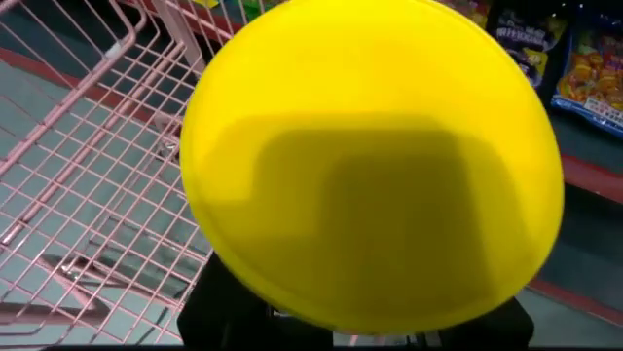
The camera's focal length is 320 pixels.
- Is pixel (609, 304) or pixel (573, 109) the nearer one?
- Pixel (573, 109)
- how far is it pixel (543, 320) to pixel (573, 109)
No need to be exact.
- About 657 mm
- How long would a straight line from pixel (37, 281) to pixel (600, 325) be? No need to be exact.
- About 1559 mm
